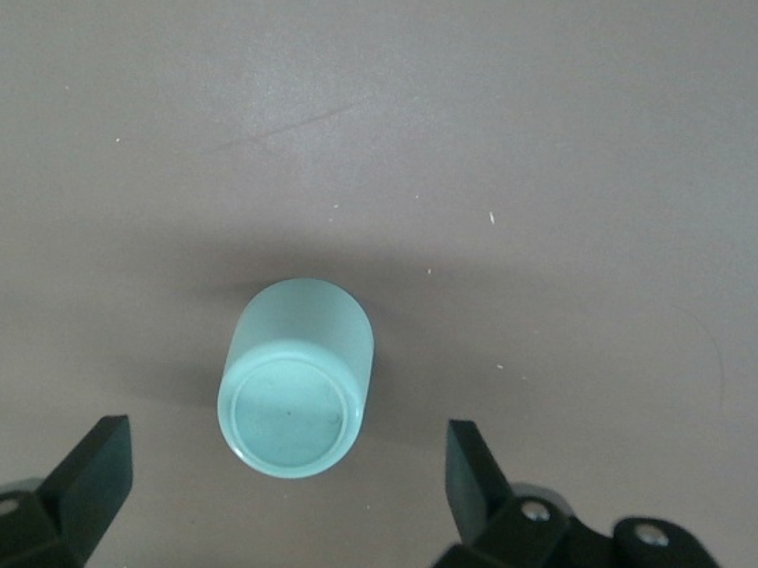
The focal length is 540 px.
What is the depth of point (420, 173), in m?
0.272
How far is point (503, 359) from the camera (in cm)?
28.2
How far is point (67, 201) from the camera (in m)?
0.278
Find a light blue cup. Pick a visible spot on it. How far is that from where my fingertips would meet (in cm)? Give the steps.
Where the fingertips would meet: at (293, 432), depth ≈ 16.4 cm
Light blue cup: at (293, 391), depth ≈ 20.2 cm
Ahead = object depth − fingertip depth = 20.2 − 16.4 = 3.8 cm
Right of the fingertips ≈ -0.3 cm
Down from the fingertips ≈ -0.2 cm
Total distance = √(ahead² + right² + down²) = √(3.8² + (-0.3)² + (-0.2)²) = 3.8 cm
